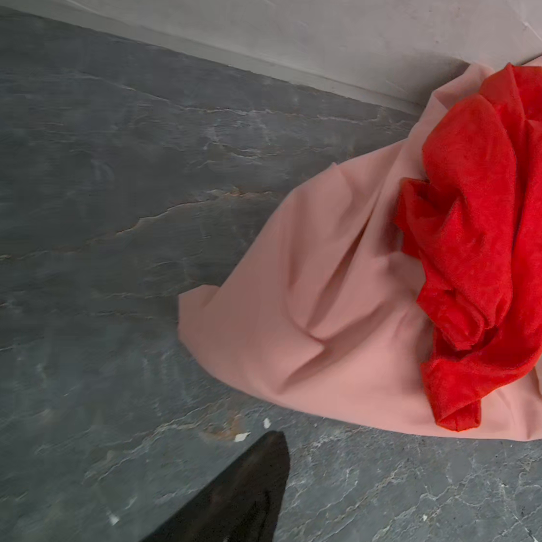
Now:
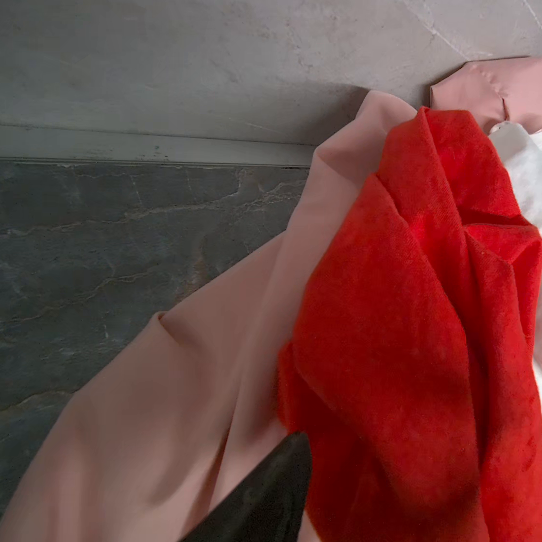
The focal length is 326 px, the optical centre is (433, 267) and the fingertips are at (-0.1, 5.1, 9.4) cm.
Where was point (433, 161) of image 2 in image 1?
[513, 87]
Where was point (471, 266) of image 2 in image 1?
[526, 133]
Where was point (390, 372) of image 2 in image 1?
[473, 162]
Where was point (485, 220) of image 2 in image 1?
[541, 125]
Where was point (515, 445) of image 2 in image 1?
[536, 231]
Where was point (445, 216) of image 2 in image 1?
[515, 109]
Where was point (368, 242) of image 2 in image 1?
[468, 111]
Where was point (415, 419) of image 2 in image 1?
[481, 183]
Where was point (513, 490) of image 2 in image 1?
[531, 262]
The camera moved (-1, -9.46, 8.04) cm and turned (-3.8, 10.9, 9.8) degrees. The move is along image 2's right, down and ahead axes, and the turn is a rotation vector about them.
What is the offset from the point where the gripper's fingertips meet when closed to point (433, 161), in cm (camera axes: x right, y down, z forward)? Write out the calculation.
Match in image 1: (513, 87)
Lens distortion: small, but non-square pixels can throw off triangulation
Estimated depth ≈ 14.2 cm
Right of the camera ≈ 0.0 cm
Down from the camera ≈ -4.3 cm
Offset = (right, down, depth) − fingertips = (0.0, -4.3, 14.2) − (-0.1, 5.1, 9.4) = (0.1, -9.4, 4.8) cm
Between the fingers? no
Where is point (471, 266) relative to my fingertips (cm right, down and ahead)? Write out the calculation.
Match in image 1: (526, 133)
Lens distortion: small, but non-square pixels can throw off triangulation
Estimated depth ≈ 11.9 cm
Right of the camera = (x − centre x) × depth / focal length = (471 − 433) × 11.9 / 326 = 1.4 cm
Down from the camera = (y − centre y) × depth / focal length = (266 − 267) × 11.9 / 326 = 0.0 cm
Offset = (right, down, depth) − fingertips = (1.4, 0.0, 11.9) − (-0.1, 5.1, 9.4) = (1.5, -5.1, 2.5) cm
Between the fingers? no
